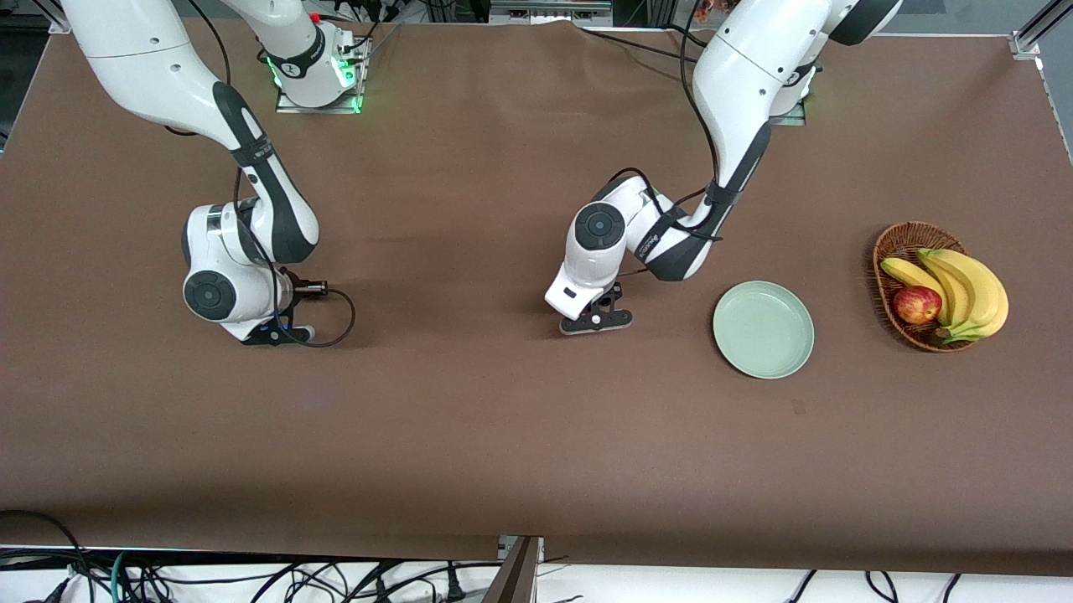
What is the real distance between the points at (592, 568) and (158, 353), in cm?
92.4
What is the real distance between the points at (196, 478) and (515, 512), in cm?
58.5
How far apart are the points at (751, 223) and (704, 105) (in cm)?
52.8
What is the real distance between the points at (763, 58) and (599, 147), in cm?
59.3
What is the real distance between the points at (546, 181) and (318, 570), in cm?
87.3
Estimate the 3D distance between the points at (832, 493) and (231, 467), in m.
1.098
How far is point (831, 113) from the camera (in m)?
1.249
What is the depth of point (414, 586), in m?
0.944
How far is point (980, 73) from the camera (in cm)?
129.7
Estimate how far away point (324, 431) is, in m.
1.026
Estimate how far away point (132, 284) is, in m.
1.125
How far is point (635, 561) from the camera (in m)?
0.956
